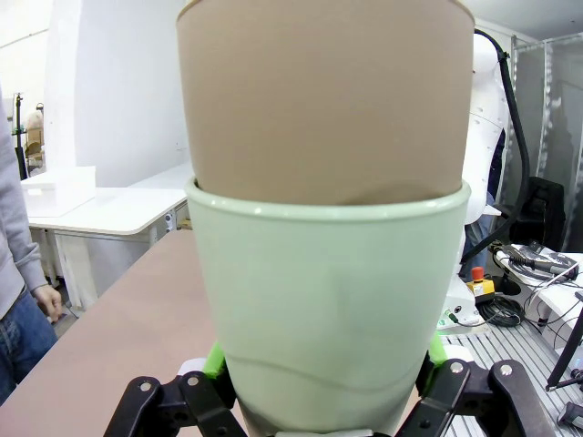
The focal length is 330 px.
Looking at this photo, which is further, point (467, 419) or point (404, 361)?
point (467, 419)

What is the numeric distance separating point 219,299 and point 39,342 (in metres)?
0.732

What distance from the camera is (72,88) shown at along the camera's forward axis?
146.6cm

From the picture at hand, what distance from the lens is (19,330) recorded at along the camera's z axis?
0.491 meters

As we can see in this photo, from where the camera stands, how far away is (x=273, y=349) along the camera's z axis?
8.0cm

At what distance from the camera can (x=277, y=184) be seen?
0.067 meters

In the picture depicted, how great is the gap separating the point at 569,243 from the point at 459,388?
364.6cm

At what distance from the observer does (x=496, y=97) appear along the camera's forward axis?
61.3cm

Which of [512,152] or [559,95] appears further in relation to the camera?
[512,152]

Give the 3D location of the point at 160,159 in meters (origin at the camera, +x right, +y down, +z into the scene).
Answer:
(-1.202, -0.599, 2.839)

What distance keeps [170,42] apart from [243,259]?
3301 mm

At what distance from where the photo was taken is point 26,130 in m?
2.014

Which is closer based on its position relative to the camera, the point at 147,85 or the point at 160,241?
the point at 160,241

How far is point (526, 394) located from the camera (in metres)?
0.070

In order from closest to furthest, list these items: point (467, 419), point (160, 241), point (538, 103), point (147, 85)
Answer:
point (467, 419) → point (160, 241) → point (147, 85) → point (538, 103)

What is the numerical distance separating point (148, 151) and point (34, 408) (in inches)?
101.66

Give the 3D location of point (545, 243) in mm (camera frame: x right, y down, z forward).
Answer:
(2149, 156, 2235)

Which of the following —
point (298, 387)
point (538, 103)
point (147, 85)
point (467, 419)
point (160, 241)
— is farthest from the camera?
point (538, 103)

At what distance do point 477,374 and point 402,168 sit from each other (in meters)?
0.074

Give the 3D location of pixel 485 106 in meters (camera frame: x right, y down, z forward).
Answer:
(0.434, -0.266, 0.625)

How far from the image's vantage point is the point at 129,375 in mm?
408

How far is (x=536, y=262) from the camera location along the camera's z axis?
88.0 centimetres
